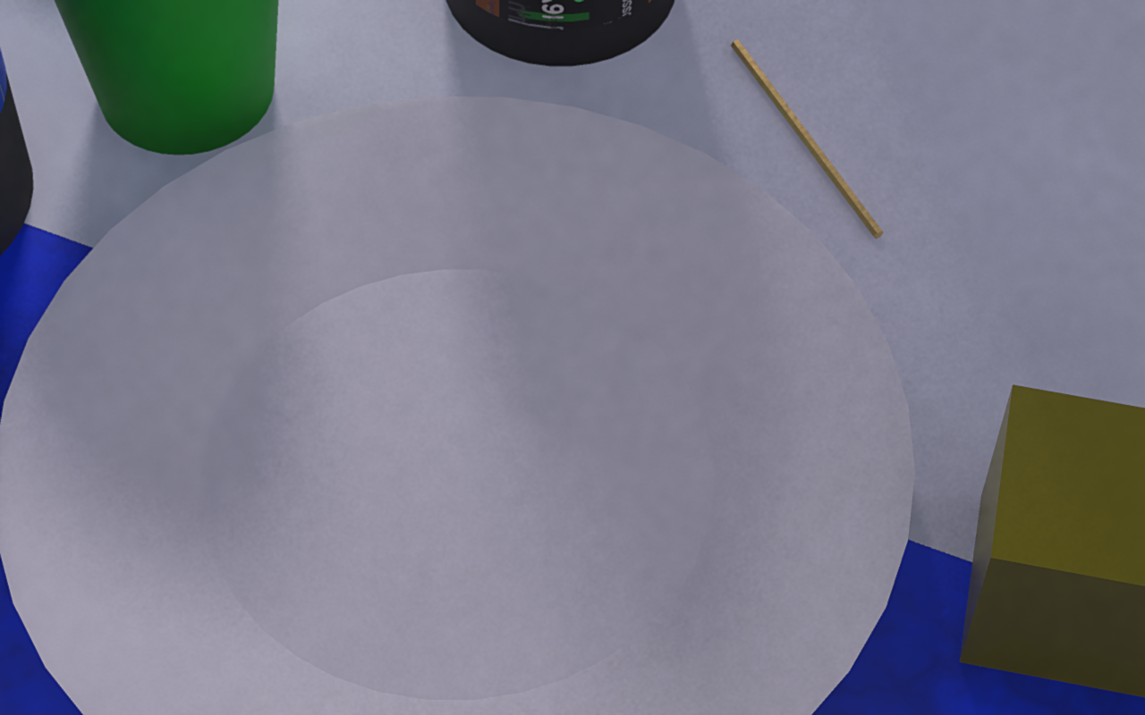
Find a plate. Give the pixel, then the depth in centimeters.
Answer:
(455,433), 58.3 centimeters

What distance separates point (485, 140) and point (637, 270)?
0.06 metres

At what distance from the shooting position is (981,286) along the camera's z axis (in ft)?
2.02

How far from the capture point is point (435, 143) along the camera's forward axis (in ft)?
2.04

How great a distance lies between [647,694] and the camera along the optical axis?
1.755 feet

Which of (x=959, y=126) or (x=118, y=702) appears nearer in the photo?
(x=118, y=702)

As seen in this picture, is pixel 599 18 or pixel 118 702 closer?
pixel 118 702

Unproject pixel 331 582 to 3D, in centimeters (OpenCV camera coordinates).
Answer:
(-5.7, 5.3, 55.8)

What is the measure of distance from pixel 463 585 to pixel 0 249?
161mm

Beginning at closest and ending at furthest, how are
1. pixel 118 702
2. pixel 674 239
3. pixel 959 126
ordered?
1. pixel 118 702
2. pixel 674 239
3. pixel 959 126

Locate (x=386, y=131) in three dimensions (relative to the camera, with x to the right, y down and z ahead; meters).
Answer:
(-0.049, -0.060, 0.624)

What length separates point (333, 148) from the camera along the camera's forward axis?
2.036 feet

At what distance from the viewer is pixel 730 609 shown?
549mm

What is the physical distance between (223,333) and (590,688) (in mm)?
136

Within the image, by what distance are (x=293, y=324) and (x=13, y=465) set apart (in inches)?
3.25

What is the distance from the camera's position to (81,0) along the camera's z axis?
0.59m

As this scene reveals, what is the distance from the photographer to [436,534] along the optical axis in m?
0.57

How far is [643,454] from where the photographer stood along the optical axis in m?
0.58
